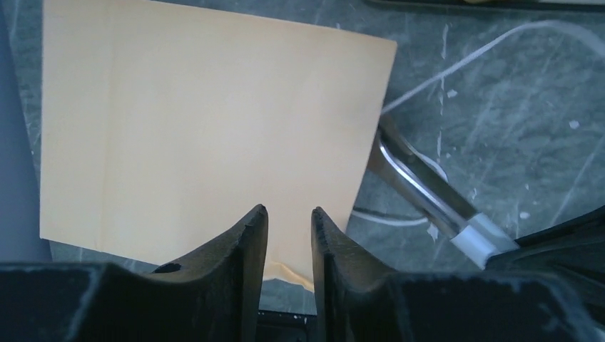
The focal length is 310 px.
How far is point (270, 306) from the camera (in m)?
0.379
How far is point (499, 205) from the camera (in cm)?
30.8
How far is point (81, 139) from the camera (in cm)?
25.2
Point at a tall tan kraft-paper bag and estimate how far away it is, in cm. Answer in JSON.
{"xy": [210, 106], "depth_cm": 23.2}
